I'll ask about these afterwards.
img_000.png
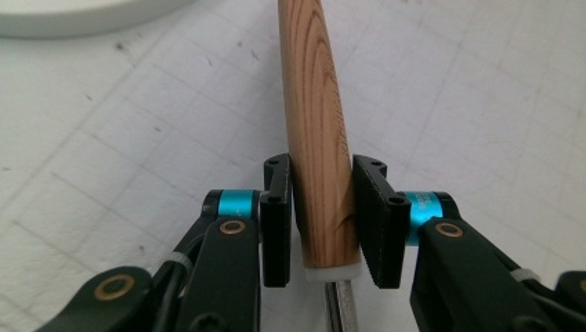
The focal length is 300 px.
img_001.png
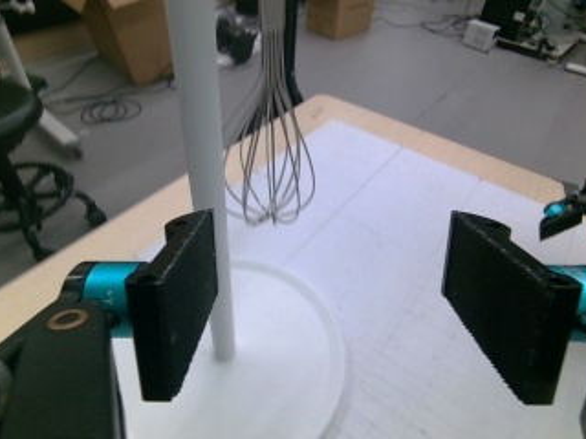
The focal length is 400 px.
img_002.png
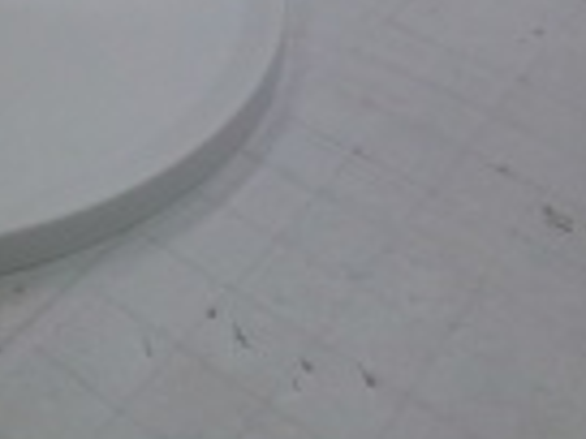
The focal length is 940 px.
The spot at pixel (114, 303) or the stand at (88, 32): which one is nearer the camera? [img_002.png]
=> spot at pixel (114, 303)
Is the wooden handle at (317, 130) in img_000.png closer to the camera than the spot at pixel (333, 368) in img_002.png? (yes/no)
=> Yes.
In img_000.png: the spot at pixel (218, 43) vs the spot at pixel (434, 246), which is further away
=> spot at pixel (218, 43)
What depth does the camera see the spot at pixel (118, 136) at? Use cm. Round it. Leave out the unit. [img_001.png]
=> 174
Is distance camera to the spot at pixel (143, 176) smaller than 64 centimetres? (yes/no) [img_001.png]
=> No.
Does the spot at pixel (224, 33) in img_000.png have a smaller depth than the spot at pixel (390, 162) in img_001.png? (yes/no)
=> Yes.
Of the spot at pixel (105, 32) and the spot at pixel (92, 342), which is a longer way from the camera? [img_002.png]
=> spot at pixel (105, 32)
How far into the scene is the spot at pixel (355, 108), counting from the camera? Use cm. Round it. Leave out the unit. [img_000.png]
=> 14
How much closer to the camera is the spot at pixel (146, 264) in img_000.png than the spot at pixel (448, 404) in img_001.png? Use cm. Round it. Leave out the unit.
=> 22
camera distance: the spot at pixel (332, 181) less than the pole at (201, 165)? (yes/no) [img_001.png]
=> No.
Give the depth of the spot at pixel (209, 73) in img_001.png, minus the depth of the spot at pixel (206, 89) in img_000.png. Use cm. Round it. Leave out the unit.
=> 4
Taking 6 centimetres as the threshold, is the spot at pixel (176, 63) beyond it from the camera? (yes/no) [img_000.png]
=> Yes.
